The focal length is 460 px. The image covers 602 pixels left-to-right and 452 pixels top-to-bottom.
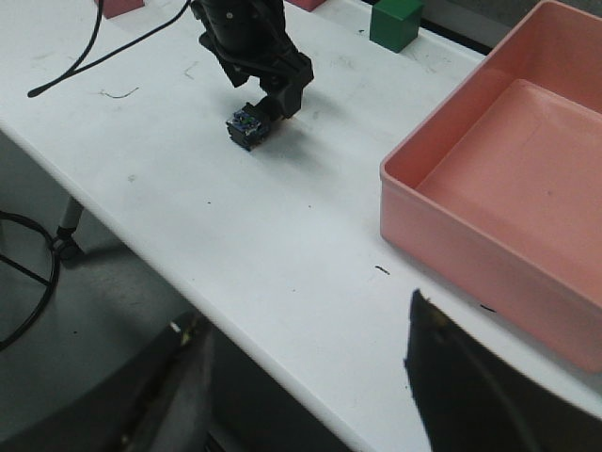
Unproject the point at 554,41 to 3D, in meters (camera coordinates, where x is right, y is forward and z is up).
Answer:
(0.285, 0.520, 0.192)

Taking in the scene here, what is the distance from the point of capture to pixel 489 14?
1.874 ft

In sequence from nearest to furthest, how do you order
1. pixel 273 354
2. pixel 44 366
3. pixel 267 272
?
1. pixel 273 354
2. pixel 267 272
3. pixel 44 366

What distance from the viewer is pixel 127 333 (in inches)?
46.74

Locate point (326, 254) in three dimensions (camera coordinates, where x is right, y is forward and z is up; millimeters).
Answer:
(28, 452, -39)

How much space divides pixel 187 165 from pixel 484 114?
0.347 m

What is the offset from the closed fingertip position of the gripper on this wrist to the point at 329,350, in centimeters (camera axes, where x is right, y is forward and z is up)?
(2.4, 28.2, -8.5)

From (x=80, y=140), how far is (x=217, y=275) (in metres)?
0.249

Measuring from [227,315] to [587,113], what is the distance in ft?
1.531

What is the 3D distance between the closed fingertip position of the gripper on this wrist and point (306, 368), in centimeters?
29.0

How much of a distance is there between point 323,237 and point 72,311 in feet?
3.309

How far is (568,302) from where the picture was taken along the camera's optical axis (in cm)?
33.0

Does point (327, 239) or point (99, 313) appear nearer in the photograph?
point (327, 239)

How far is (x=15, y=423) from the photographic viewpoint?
1.066 metres

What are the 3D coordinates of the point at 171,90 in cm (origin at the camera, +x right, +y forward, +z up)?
(-16.0, 58.9, 15.7)

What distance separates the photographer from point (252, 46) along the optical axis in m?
0.430

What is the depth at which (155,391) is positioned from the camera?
0.264 feet

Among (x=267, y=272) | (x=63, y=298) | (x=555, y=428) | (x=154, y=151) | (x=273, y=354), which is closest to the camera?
(x=555, y=428)

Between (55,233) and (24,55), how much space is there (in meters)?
0.842

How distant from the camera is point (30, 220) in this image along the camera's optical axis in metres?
1.353

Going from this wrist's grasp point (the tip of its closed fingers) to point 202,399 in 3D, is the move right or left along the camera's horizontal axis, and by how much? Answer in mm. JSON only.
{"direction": "left", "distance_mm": 25}

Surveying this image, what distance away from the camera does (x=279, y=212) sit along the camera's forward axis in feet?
1.580

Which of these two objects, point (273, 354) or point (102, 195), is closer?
point (273, 354)

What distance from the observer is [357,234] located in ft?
1.521

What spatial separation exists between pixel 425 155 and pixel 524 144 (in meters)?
0.140

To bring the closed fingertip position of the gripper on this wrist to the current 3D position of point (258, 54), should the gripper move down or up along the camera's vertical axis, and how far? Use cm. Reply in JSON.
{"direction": "up", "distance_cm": 18.2}

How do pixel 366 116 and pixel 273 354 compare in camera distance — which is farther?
pixel 366 116
